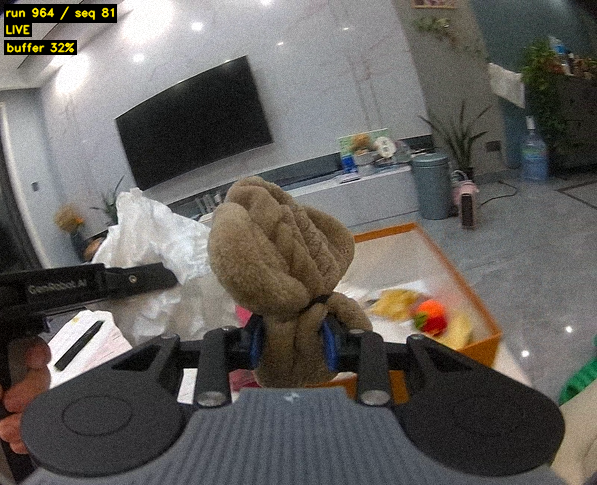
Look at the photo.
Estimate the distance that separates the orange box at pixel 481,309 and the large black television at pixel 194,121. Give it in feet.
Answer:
6.6
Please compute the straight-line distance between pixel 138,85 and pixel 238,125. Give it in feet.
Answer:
3.2
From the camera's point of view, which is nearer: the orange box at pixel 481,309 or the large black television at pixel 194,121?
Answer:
orange box
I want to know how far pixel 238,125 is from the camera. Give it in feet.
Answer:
5.7
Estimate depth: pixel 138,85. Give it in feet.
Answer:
5.5
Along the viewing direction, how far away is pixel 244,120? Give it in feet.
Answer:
5.7
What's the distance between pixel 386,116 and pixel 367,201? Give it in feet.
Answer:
2.1
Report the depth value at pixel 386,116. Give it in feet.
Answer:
5.7
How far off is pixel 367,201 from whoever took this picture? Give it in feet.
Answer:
5.8
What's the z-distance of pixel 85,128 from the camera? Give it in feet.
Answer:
5.9
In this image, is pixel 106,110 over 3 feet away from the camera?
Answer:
yes
